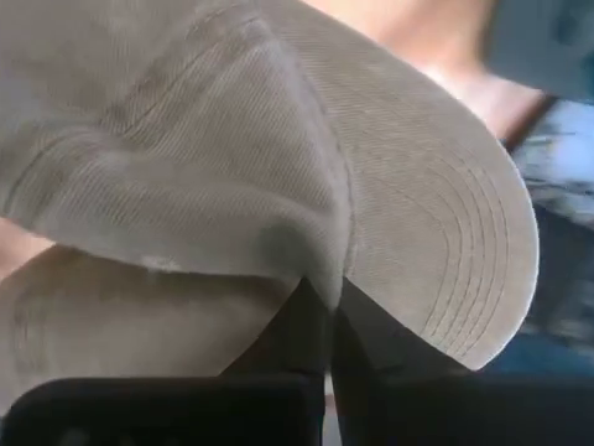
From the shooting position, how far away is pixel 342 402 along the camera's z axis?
0.272ft

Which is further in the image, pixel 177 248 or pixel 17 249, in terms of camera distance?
pixel 17 249

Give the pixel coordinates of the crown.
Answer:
(202, 161)

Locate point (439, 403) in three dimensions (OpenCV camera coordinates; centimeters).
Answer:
(1.6, 2.0, 4.4)

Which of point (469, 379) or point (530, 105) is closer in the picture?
point (469, 379)

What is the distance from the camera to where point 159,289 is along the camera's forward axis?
0.372 ft

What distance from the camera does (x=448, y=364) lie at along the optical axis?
63 mm

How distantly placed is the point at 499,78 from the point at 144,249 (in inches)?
20.46

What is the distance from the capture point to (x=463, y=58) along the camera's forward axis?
443 millimetres

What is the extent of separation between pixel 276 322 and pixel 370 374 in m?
0.020

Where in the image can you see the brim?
[449, 273]

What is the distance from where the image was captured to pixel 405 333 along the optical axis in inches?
2.87

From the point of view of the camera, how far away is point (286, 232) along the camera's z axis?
102 mm

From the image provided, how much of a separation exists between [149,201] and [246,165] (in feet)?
0.088

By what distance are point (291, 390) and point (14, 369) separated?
0.118 meters

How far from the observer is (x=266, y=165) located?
4.22 inches

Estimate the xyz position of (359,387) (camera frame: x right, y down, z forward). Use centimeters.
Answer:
(1.1, 2.9, 7.0)

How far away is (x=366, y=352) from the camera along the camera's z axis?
67mm

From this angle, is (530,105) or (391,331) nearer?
(391,331)
